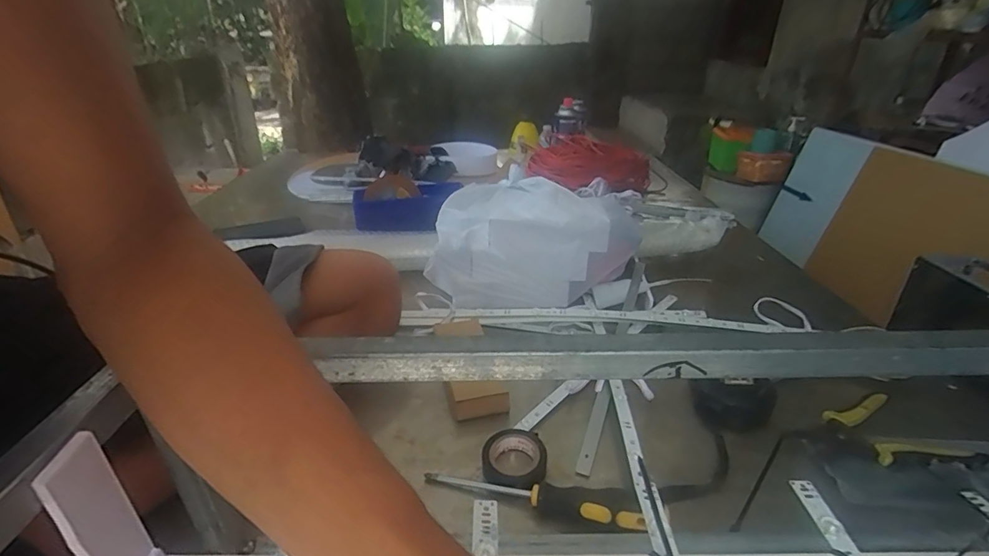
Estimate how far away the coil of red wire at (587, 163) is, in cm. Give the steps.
Endpoints: (528, 160), (649, 164)
True span ≈ 30.7 cm
Span in the image = sqrt((649 - 528)^2 + (164 - 160)^2) = 121 px
Focal length ≈ 480 px
Distance = focal length * true span / span in the image = 480 * 30.7 / 121 = 121.8 cm
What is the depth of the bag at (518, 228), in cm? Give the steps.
Endpoints: (437, 236), (641, 236)
True span ≈ 30.3 cm
Span in the image = 641 - 437 = 204 px
Distance = focal length * true span / span in the image = 480 * 30.3 / 204 = 71.3 cm
